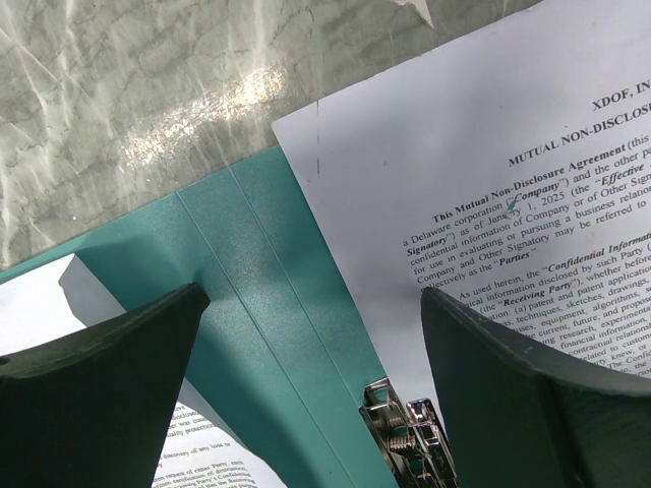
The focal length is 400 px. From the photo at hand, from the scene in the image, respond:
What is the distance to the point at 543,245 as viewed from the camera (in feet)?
0.467

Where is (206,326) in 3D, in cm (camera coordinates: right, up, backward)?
(-4.7, -3.2, -15.8)

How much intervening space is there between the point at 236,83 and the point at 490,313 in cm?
12.3

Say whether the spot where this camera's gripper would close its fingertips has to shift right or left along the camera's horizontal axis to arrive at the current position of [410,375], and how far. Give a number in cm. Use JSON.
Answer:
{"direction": "right", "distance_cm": 4.2}

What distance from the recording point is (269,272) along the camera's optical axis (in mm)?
148

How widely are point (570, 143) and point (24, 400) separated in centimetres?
15.5

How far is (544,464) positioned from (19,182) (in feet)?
0.555

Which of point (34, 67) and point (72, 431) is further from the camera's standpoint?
point (34, 67)

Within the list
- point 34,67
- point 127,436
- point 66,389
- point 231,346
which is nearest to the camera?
point 66,389

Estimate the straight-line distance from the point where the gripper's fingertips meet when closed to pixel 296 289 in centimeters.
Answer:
0.5

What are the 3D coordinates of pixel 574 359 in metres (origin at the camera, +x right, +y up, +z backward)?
(0.052, -0.023, -0.081)

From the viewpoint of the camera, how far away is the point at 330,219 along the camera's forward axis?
0.458 ft

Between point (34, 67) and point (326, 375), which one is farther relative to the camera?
point (326, 375)

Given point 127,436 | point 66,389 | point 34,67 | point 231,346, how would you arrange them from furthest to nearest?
point 231,346, point 34,67, point 127,436, point 66,389

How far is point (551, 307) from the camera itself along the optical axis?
15.2 cm

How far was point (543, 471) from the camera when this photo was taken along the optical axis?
2.71 inches

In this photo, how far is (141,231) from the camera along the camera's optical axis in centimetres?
14.2

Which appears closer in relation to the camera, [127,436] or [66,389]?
[66,389]

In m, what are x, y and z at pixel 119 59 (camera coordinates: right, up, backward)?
(-0.063, 0.057, -0.121)

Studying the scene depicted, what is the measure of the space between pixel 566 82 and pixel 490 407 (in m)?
0.100

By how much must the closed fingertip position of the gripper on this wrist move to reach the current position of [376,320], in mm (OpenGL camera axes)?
(26, -11, -6)

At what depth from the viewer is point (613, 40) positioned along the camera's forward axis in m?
0.117

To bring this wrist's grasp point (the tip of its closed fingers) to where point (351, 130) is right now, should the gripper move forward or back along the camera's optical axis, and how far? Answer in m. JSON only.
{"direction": "back", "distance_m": 0.021}

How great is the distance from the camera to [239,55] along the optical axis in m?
0.120

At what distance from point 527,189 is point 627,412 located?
0.100 m

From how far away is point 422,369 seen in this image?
16.4 centimetres

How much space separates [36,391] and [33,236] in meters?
0.101
